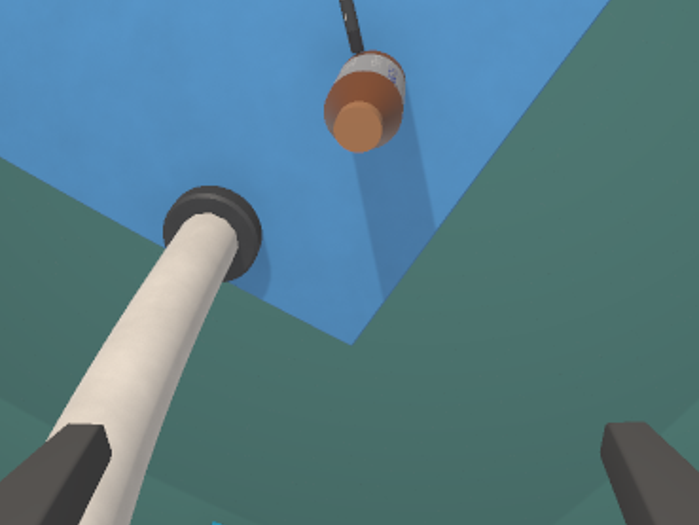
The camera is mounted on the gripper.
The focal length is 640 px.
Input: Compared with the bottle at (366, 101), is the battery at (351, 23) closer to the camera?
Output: no
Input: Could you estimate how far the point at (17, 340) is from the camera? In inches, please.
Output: around 61.6 in
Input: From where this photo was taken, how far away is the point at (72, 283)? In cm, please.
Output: around 145.0 cm
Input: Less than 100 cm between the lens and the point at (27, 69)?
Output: yes
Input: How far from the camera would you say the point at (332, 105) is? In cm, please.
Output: around 41.2 cm
